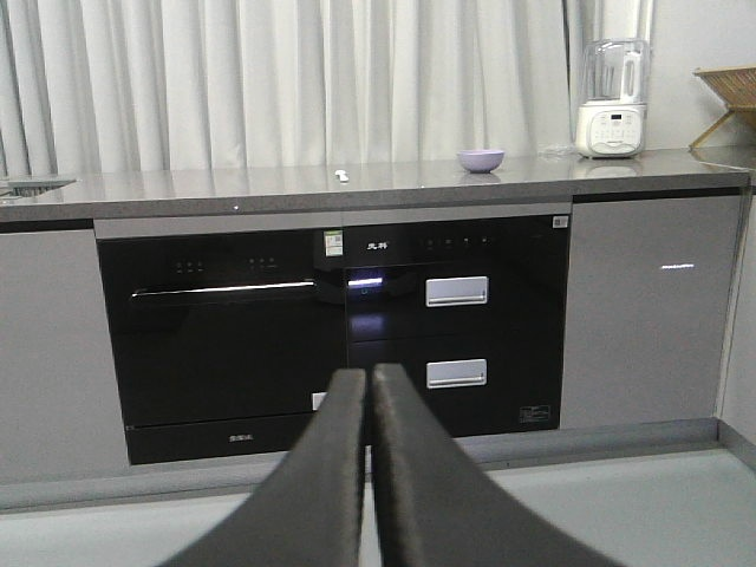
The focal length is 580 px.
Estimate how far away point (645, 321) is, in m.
1.599
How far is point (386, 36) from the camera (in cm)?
195.1
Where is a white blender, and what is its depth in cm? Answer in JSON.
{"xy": [616, 64], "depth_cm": 183.7}
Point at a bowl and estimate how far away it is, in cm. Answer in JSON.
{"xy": [476, 160], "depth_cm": 160.5}
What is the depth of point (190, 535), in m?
1.451
